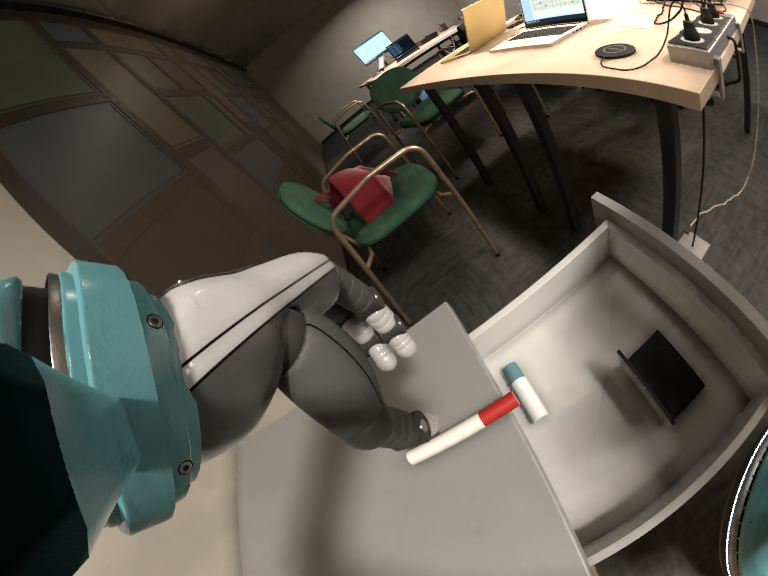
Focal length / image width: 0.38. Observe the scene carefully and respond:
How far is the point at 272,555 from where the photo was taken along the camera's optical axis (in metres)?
0.300

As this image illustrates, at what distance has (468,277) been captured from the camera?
1286 mm

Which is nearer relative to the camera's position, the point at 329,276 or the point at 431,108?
the point at 329,276

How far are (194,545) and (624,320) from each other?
790 millimetres

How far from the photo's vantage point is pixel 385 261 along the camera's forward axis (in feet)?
5.881

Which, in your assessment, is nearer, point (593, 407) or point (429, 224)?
point (593, 407)

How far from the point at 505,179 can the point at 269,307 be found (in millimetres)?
1715

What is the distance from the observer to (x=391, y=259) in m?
1.763

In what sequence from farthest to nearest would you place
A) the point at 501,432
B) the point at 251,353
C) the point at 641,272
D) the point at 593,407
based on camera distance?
1. the point at 641,272
2. the point at 593,407
3. the point at 501,432
4. the point at 251,353

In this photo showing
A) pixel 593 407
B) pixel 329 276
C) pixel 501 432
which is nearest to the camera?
pixel 329 276

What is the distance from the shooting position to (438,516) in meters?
0.232

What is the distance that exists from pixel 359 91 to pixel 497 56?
698.4 centimetres

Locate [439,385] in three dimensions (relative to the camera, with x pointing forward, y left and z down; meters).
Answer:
(0.332, -0.067, 0.118)

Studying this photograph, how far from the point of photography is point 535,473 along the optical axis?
0.204 metres

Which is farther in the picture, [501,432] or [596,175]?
[596,175]

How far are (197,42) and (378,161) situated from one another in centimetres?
328.4

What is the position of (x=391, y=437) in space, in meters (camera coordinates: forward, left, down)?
(0.103, -0.003, 0.058)

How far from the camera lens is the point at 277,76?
5.435 meters

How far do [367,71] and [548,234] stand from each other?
715.6 cm

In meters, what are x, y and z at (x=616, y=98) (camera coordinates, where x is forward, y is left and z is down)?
(1.186, -1.554, -1.266)

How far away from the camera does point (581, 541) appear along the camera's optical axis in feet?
0.627

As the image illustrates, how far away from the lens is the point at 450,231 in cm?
155.2

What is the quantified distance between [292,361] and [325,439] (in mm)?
380
